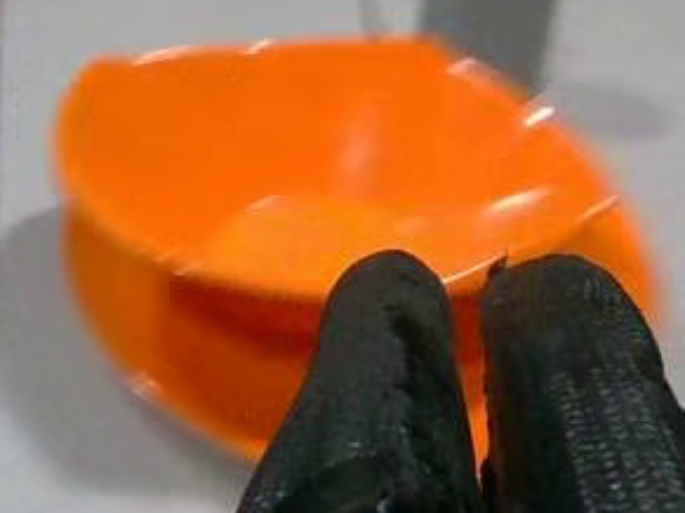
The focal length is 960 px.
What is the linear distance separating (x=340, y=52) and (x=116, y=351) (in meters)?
0.160

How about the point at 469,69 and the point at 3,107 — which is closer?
the point at 469,69

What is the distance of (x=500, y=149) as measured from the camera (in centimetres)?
36.9

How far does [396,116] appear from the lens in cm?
39.2

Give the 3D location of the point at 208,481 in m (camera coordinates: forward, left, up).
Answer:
(0.287, 0.039, -0.066)

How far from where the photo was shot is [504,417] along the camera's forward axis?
0.073m

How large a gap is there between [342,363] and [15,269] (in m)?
0.319

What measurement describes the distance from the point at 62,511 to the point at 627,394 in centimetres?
24.3

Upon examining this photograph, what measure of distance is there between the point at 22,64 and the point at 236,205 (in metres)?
0.234

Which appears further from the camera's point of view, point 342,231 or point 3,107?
point 3,107

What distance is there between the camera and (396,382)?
72mm

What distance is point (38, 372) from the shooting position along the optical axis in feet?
1.063

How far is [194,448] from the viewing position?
11.73 inches

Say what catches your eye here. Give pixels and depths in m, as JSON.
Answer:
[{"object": "orange bowl", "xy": [326, 163], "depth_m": 0.394}]

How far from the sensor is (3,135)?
0.466 metres

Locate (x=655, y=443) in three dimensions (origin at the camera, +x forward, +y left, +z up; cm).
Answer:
(6.4, -2.1, -1.3)

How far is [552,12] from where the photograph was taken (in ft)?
1.620
